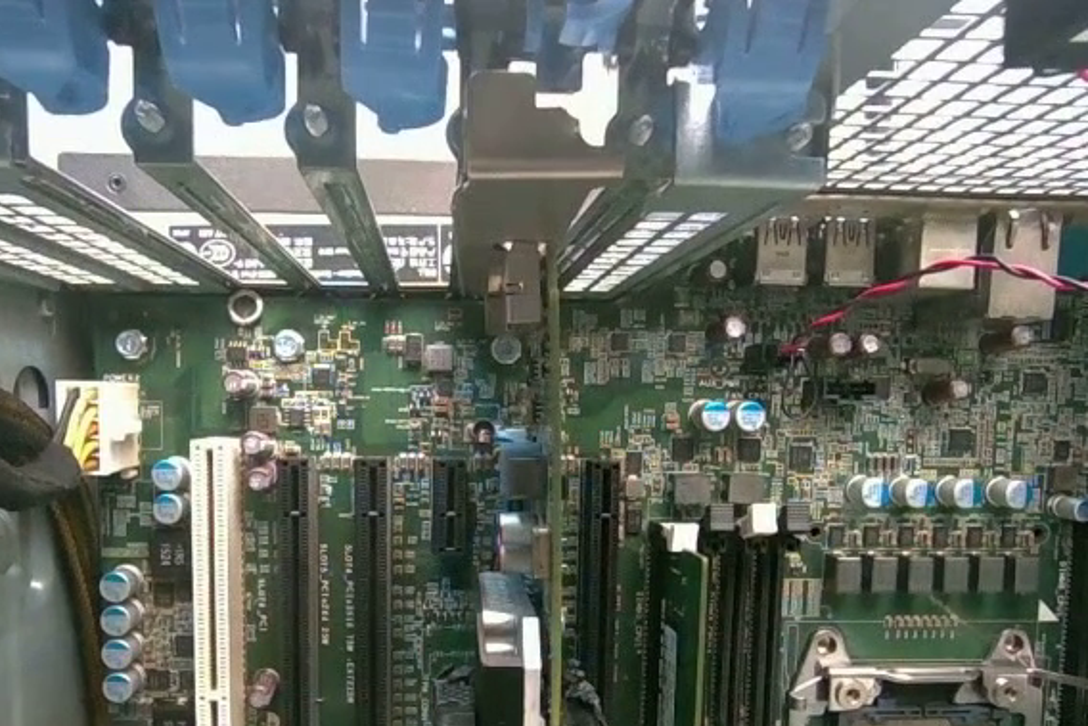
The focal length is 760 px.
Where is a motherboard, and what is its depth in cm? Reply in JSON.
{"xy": [816, 541], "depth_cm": 21.2}
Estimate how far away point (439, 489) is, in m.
0.203
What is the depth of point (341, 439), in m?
0.205
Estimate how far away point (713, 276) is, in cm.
19.8
